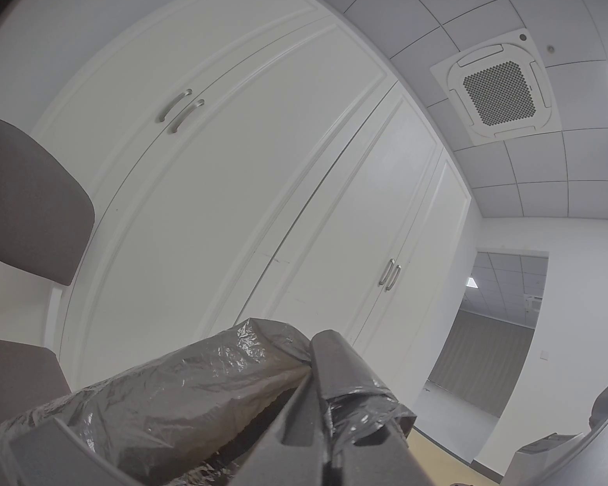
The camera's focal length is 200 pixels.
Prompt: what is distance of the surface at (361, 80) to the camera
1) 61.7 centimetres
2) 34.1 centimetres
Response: 1)

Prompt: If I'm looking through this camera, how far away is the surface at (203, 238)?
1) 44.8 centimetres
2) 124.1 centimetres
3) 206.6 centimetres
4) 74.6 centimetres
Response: 1)

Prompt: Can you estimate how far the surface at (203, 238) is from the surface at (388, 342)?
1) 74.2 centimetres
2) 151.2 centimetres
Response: 1)

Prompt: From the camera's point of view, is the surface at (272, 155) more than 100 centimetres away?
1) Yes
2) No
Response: 2)

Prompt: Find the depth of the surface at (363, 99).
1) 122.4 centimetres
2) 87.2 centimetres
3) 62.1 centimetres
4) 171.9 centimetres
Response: 3)

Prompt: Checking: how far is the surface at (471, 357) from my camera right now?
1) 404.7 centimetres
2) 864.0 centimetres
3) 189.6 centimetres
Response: 1)

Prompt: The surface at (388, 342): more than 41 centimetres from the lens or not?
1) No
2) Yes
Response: 2)

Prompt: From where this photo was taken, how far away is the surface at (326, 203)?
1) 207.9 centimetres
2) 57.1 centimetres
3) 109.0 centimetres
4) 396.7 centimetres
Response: 2)

